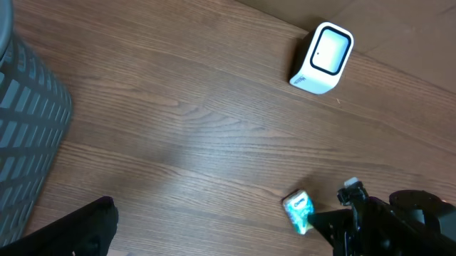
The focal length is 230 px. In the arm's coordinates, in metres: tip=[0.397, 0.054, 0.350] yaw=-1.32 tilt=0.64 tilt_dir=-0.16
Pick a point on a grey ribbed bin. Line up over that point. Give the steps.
Grey ribbed bin: at (35, 98)
Going straight down, the gripper lands at: (174, 168)
Gap right in the picture ≈ -0.159 m
Gap up in the picture ≈ 0.081 m
Picture right, in the arm's axes = (cos(yaw), sin(yaw)) = (cos(-1.32), sin(-1.32)) = (0.248, -0.969)
Picture up, in the arm's axes = (-sin(yaw), cos(yaw)) = (0.969, 0.248)
Move = gap right × picture right + gap up × picture up = -0.159 × (0.248, -0.969) + 0.081 × (0.969, 0.248) = (0.039, 0.174) m
New position = tip + move = (0.397, 0.054) + (0.039, 0.174) = (0.436, 0.228) m
Length of the move = √(0.039² + 0.174²) = 0.178 m
Already lined up (within 0.02 m)? 0.178 ≥ 0.02, so no
